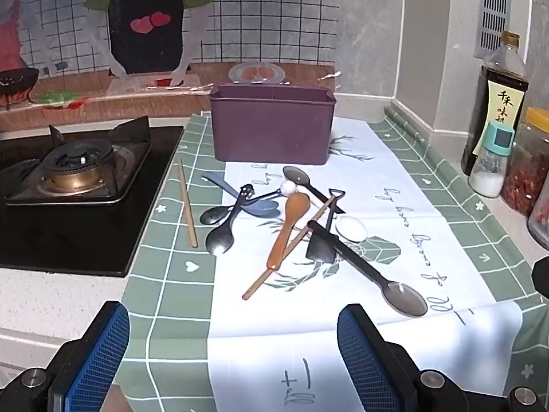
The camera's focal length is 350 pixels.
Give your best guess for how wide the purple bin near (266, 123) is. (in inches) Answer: Around 7.1 inches.
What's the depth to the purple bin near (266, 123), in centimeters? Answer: Around 51.8 centimeters.
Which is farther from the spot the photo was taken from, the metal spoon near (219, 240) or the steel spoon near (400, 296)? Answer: The metal spoon.
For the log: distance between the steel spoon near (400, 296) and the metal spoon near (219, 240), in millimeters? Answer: Around 203 millimeters.
